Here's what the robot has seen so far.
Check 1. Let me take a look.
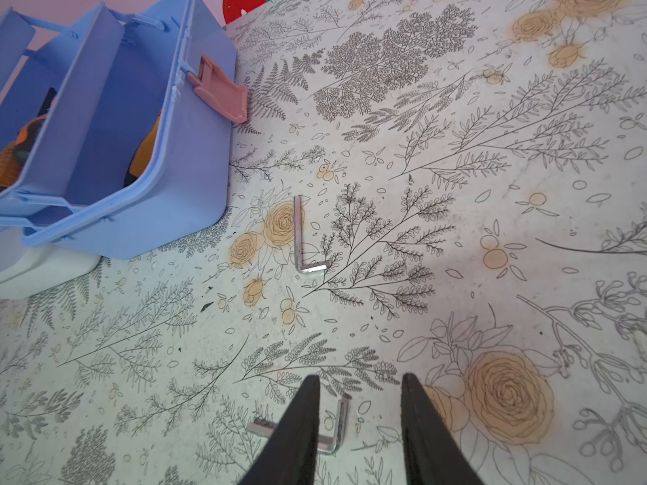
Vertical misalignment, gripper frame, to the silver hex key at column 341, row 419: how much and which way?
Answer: down: 7.1 centimetres
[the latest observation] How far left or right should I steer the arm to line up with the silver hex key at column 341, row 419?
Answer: left: 0.9 centimetres
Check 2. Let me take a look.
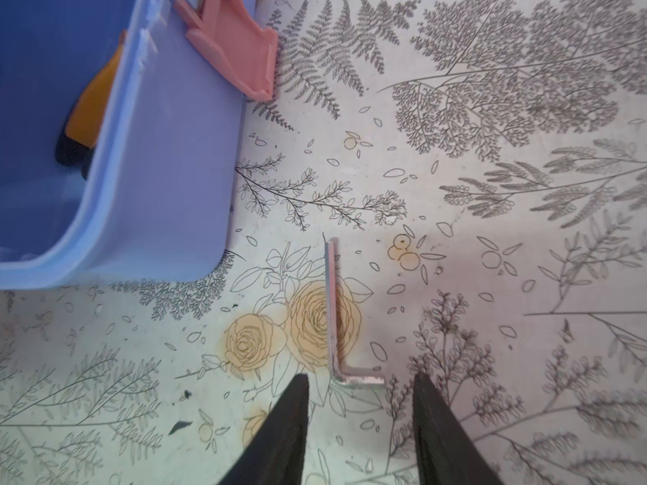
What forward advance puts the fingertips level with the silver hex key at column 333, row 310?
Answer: roughly 4.3 centimetres
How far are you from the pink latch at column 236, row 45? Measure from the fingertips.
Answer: roughly 17.6 centimetres
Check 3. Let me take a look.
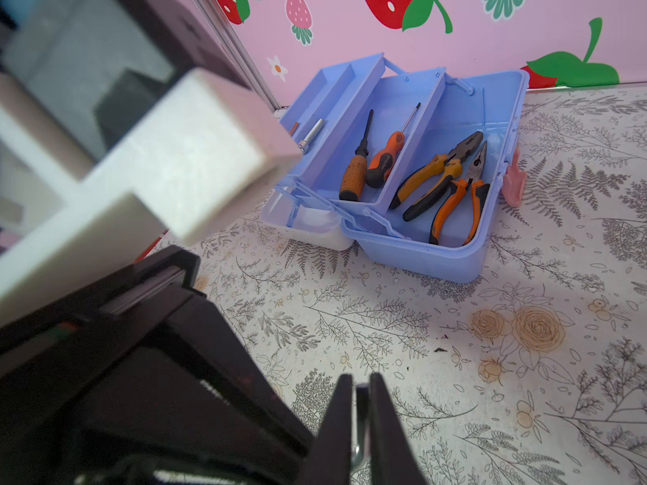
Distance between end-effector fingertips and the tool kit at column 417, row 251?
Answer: roughly 18.6 centimetres
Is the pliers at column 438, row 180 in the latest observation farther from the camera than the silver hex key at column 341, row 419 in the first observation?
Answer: yes
